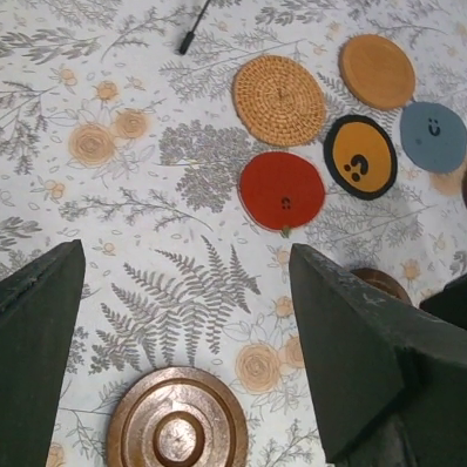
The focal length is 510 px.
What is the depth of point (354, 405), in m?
0.093
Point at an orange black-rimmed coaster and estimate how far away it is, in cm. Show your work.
Pixel: (360, 156)
Endpoints: (330, 126), (390, 186)
Span in the image = √((390 - 330)² + (186 - 126)²) = 85 px
True span ≈ 8.5 cm
Depth = focal length × true span / span in the image = 510 × 8.5 / 85 = 51.0 cm
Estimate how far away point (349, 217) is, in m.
0.486
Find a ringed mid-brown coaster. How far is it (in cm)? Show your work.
Pixel: (177, 420)
Endpoints: (113, 417), (244, 417)
Span in the image = 244 - 113 = 131 px
True span ≈ 10.3 cm
Depth = focal length × true span / span in the image = 510 × 10.3 / 131 = 40.1 cm
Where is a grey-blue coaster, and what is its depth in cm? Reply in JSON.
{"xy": [433, 129], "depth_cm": 54.6}
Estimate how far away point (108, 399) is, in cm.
38.4
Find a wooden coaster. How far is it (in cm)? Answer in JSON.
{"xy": [278, 94], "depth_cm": 50.5}
